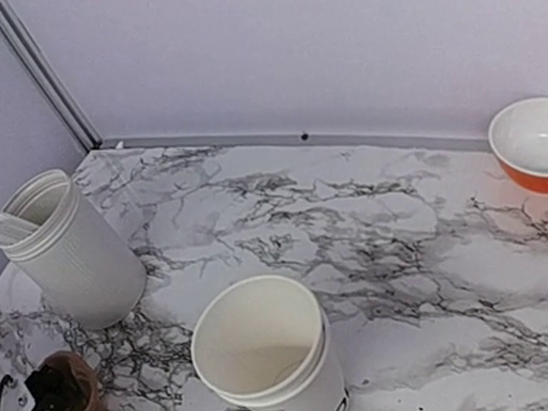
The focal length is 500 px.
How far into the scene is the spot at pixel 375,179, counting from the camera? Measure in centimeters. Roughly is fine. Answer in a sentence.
From the lens, the spot at pixel 375,179 is about 55 cm away.
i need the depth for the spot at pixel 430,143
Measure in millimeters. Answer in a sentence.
The camera is separated from the spot at pixel 430,143 by 556 mm.
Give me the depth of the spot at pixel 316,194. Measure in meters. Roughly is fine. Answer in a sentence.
In this image, the depth of the spot at pixel 316,194 is roughly 0.56 m.
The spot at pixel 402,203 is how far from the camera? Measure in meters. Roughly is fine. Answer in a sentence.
The camera sees the spot at pixel 402,203 at a depth of 0.51 m.
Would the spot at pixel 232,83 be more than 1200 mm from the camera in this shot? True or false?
False
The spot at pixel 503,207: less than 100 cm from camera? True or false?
True
